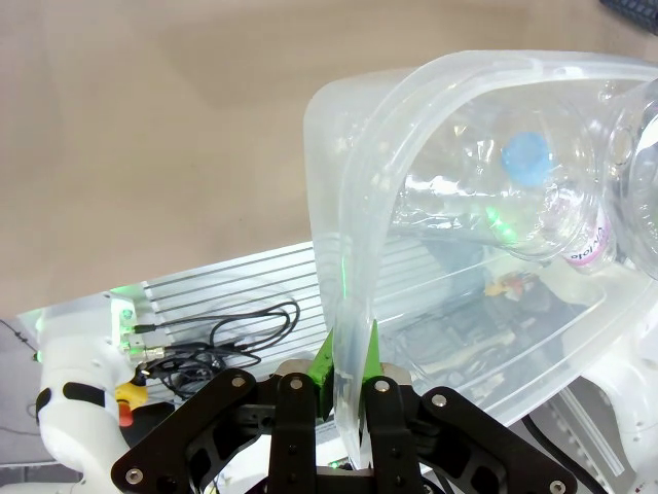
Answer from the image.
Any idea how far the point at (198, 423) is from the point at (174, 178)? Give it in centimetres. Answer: 24.8 centimetres
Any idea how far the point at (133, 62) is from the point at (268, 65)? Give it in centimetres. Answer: 10.5 centimetres
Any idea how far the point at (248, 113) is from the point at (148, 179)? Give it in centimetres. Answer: 10.0 centimetres
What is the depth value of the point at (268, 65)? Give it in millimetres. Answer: 262 millimetres
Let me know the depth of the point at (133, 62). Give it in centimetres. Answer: 21.9 centimetres
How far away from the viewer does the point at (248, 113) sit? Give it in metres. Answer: 0.282 metres
